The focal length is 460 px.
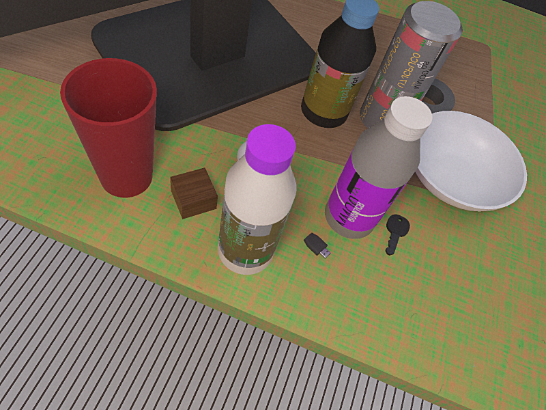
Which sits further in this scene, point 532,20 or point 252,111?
point 532,20

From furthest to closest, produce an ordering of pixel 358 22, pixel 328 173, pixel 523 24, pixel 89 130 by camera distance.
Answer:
pixel 523 24 > pixel 328 173 > pixel 358 22 > pixel 89 130

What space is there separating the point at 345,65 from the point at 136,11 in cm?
26.4

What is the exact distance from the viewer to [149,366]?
1197 mm

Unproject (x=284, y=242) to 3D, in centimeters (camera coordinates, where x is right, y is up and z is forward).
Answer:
(1.1, -3.4, 41.9)

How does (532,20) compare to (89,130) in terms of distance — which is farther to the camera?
(532,20)

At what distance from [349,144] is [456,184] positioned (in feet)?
0.388

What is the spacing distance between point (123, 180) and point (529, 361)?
377mm

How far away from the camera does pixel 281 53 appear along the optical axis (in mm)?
533

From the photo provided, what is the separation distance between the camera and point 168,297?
1.297 m

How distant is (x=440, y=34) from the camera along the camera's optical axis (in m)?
0.392

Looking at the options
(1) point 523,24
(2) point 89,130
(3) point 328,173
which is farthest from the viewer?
(1) point 523,24

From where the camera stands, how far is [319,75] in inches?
17.70

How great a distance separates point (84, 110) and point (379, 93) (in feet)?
0.903

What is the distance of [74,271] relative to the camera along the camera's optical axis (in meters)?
1.294

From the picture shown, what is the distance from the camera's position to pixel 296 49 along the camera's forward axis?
540 millimetres

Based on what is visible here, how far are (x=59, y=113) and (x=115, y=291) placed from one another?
920 millimetres

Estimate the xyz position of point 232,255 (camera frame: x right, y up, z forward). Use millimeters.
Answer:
(-33, -40, 373)

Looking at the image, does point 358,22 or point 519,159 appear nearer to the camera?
point 358,22

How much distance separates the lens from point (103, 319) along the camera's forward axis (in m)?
1.239

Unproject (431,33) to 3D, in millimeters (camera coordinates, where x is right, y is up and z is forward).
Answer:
(134, 144, 391)

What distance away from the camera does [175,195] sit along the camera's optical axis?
0.410m

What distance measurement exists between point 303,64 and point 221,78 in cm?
9.8
